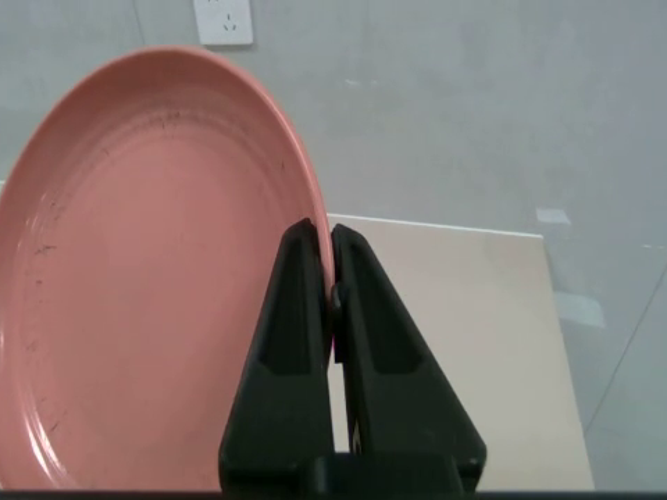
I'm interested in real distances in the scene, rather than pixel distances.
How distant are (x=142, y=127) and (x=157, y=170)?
0.017 m

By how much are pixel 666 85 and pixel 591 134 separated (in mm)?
84

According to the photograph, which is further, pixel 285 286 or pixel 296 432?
pixel 285 286

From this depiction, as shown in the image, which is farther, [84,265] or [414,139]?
[414,139]

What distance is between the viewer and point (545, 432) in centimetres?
39.6

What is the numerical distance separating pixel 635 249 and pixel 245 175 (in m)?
0.687

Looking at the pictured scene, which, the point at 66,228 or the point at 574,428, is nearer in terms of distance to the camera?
the point at 66,228

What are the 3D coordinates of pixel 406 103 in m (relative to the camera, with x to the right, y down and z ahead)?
(0.097, -0.200, 0.626)

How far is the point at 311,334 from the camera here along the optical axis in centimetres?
8.3

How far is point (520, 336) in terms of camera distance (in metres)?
0.495

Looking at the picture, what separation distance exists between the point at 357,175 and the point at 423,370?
653 mm

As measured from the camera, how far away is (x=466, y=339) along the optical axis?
1.610ft

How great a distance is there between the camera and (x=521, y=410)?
1.362 feet

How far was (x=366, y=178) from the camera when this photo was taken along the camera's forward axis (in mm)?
713

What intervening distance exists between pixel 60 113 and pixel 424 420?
0.534 feet

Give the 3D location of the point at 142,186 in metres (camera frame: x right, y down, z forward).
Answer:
(-0.070, -0.023, 0.159)

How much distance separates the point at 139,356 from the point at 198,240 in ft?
0.150

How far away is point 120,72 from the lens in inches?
5.90

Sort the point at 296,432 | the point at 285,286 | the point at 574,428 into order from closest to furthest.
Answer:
the point at 296,432 < the point at 285,286 < the point at 574,428

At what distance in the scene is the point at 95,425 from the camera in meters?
0.150

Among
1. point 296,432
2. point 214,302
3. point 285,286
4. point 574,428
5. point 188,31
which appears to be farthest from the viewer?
point 188,31

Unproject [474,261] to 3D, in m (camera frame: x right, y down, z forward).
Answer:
(0.182, 0.016, 0.612)

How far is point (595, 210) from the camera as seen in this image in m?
0.648
